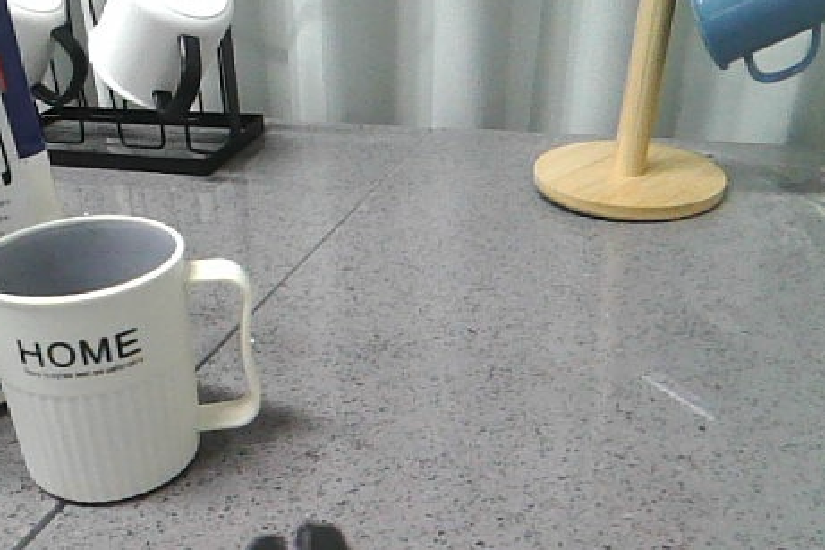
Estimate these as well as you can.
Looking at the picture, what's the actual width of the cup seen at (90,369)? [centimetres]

10.3 cm

